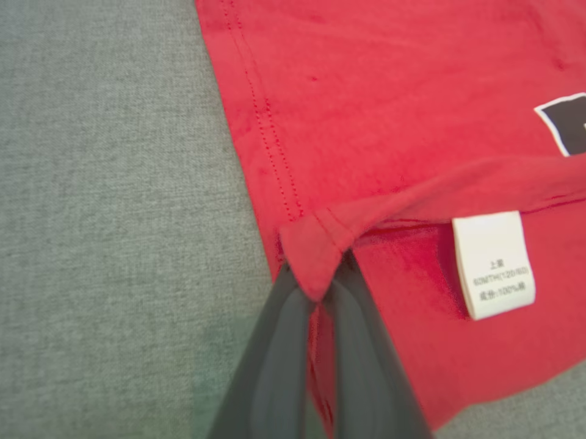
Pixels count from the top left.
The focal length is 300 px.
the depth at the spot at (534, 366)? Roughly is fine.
about 10 centimeters
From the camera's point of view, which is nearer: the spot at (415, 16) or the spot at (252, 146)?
the spot at (252, 146)
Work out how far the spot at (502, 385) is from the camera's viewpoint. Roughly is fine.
about 10 centimeters
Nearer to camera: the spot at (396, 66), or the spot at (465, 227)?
the spot at (465, 227)
